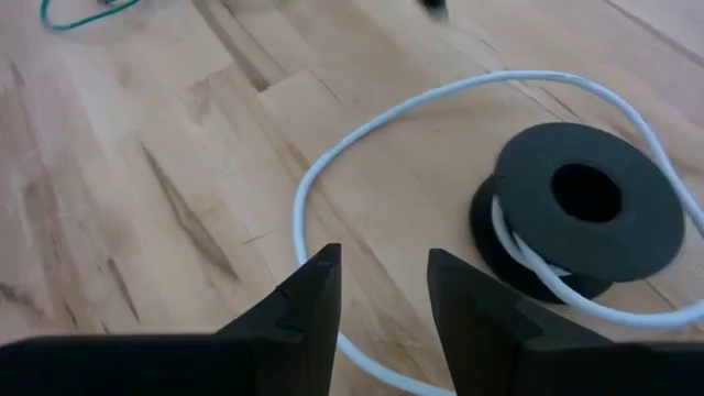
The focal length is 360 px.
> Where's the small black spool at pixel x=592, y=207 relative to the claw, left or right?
right
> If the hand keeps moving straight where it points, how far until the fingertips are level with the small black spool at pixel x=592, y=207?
1.3in
